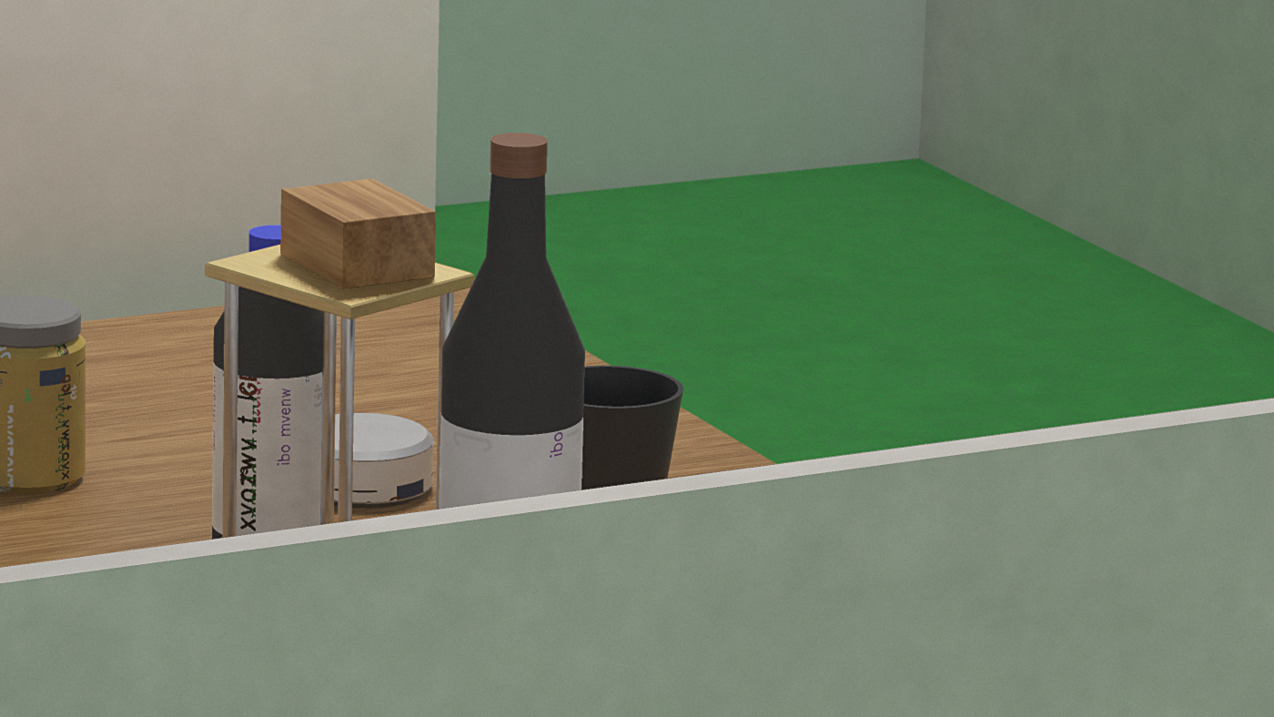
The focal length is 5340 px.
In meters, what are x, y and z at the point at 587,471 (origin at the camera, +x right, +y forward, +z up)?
(-0.029, 3.081, -0.065)

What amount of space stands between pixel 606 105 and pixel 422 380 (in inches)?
150.23

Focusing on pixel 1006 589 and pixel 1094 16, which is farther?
pixel 1094 16

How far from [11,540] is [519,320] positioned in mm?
430

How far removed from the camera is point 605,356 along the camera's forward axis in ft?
21.321

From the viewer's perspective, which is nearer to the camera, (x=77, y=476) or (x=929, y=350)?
(x=77, y=476)

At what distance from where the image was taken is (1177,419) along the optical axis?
2.682 m

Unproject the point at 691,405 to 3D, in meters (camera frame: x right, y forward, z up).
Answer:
(0.064, 6.317, -0.055)

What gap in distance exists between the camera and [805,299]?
6762 millimetres

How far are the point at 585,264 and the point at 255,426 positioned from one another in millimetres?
3860

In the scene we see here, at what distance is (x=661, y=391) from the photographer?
3127 millimetres

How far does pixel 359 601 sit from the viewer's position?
97.65 inches

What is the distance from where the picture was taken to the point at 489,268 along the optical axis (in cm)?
282.0

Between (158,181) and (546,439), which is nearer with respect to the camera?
(546,439)

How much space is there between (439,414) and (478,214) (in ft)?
13.606

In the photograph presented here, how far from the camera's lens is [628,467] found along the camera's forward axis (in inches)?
121.23

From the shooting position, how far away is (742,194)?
7.246m
